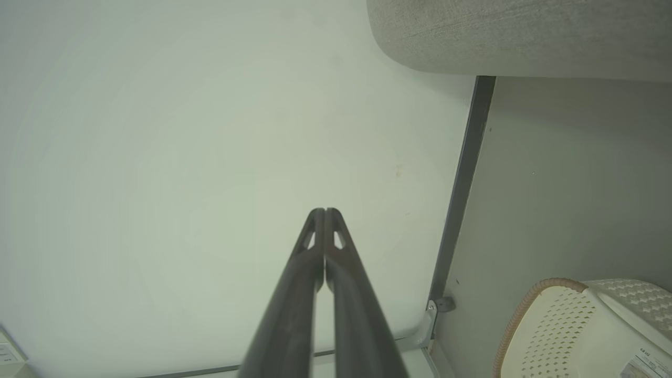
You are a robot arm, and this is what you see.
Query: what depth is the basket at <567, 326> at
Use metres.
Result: 0.401 metres
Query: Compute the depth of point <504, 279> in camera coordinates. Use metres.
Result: 0.623 metres
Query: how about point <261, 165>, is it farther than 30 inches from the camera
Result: No
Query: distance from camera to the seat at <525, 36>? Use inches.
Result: 6.6 inches
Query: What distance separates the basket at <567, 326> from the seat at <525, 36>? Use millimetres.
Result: 460 millimetres
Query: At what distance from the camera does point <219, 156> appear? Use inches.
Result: 21.7 inches
